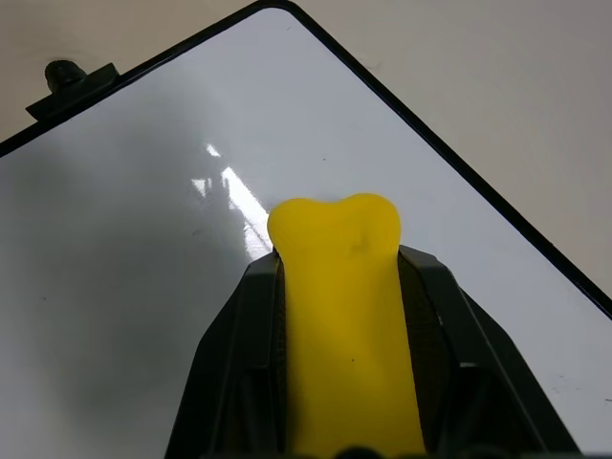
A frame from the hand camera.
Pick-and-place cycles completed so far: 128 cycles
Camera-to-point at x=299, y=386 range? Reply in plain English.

Estimated at 8.2 centimetres.

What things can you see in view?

I can see a yellow piece, black jaws, a white board with a black edge, a black fitting with a knob, and a beige surface.

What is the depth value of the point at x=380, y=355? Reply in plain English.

I'd say 8.5 centimetres.

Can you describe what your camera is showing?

A yellow piece with a notched, rounded end sits between black jaws, in front of a glossy white board with a black edge against a beige surface.

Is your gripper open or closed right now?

Its black jaws are apart, with a yellow piece between them.

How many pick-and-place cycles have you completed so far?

128 cycles

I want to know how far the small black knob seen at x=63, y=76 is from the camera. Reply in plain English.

Close to 12.0 centimetres.

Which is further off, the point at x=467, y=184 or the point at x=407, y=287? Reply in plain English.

It would be the point at x=467, y=184.

